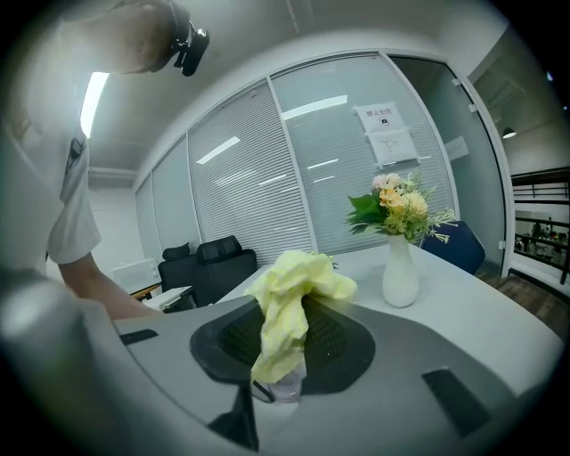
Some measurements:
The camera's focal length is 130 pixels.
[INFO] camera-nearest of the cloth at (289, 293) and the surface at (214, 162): The cloth at (289, 293)
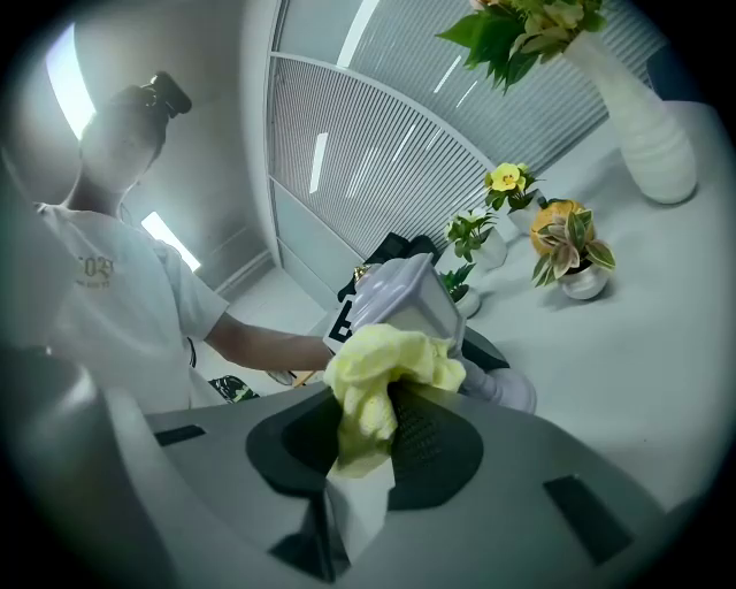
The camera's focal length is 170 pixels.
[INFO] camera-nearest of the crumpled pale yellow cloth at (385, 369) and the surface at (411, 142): The crumpled pale yellow cloth at (385, 369)
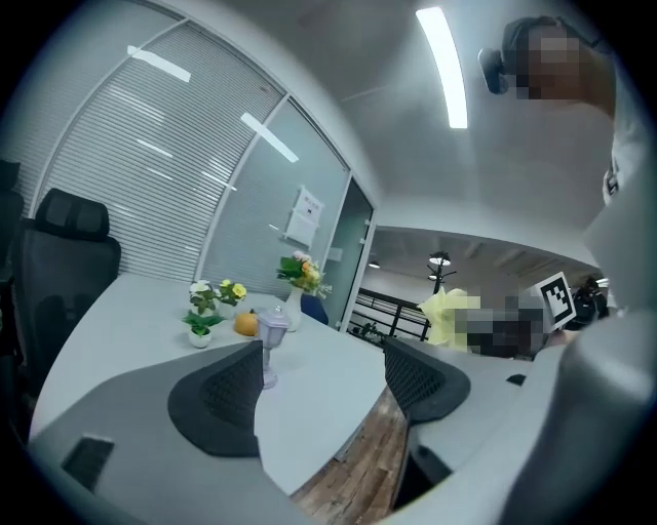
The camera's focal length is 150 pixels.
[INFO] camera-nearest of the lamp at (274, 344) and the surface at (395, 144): The lamp at (274, 344)
